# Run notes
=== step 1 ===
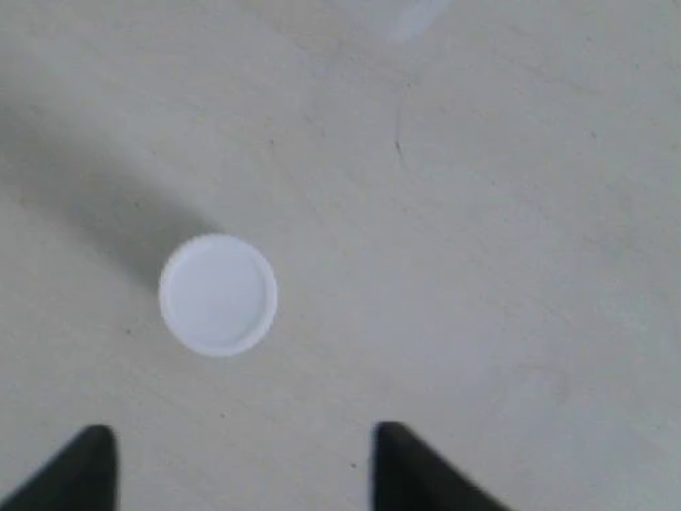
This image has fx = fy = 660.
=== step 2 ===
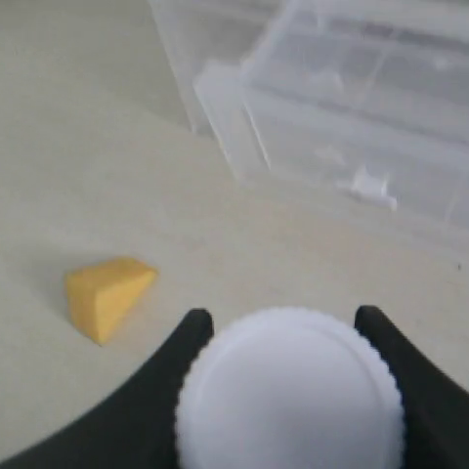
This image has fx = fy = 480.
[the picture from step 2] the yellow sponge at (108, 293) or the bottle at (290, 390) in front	The bottle.
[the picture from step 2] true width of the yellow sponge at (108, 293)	2.1 inches.
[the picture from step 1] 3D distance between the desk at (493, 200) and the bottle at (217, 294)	5.2 inches.
